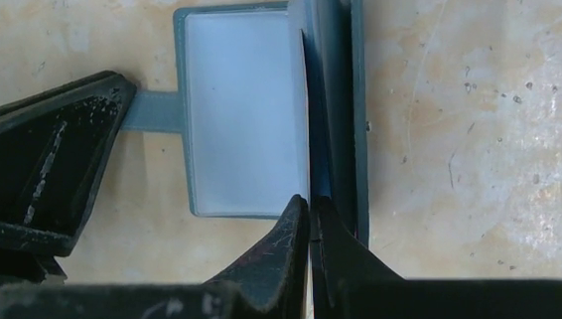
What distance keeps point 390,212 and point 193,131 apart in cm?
10.3

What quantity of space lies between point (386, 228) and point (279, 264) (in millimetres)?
126

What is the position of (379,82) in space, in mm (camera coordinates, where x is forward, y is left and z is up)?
(190, -45, 35)

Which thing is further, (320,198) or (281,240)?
(320,198)

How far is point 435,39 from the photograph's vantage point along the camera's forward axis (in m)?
0.178

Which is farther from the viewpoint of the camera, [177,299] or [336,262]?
[336,262]

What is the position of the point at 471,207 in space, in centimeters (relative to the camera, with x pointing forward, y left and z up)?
(18.7, -8.6, -2.2)

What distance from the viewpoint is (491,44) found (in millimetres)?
171

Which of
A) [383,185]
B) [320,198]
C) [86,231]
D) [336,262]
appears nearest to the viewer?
[336,262]

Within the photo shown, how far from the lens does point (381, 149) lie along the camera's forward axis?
0.642ft

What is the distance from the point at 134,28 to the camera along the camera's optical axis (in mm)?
226

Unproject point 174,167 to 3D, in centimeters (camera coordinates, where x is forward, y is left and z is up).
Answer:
(23.5, 5.6, -0.4)

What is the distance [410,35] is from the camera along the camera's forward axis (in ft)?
0.596

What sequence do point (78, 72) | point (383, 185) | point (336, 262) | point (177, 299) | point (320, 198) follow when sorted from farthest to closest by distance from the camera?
1. point (78, 72)
2. point (383, 185)
3. point (320, 198)
4. point (336, 262)
5. point (177, 299)

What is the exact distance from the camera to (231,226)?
0.230 meters

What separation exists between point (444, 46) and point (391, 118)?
0.039m

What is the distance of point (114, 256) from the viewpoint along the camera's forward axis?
260 millimetres

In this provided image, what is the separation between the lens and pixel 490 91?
17.5cm

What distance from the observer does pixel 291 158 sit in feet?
0.647

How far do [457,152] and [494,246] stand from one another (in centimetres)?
4.7

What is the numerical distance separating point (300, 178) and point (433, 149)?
6.1 cm

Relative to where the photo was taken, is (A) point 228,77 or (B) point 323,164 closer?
(B) point 323,164
